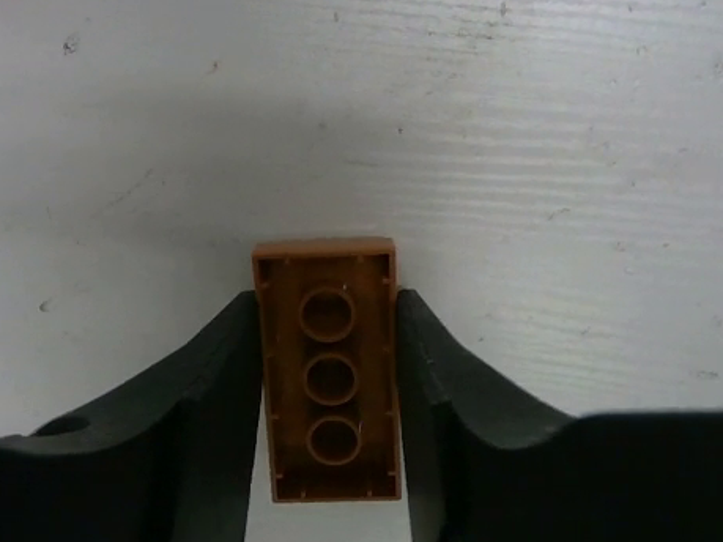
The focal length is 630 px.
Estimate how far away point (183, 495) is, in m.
0.076
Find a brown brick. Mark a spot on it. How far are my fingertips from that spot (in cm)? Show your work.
Where the fingertips would meet: pixel (332, 304), depth ~ 14.9 cm
Brown brick: pixel (328, 369), depth ~ 14.5 cm
Ahead = object depth - fingertip depth = 14.5 - 14.9 = -0.4 cm
Right of the fingertips ~ -0.1 cm
Down from the fingertips ~ 1.5 cm
Straight-line distance = sqrt(ahead**2 + right**2 + down**2) = sqrt((-0.4)**2 + (-0.1)**2 + 1.5**2) = 1.6 cm
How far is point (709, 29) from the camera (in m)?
0.136
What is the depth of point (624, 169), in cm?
14.4
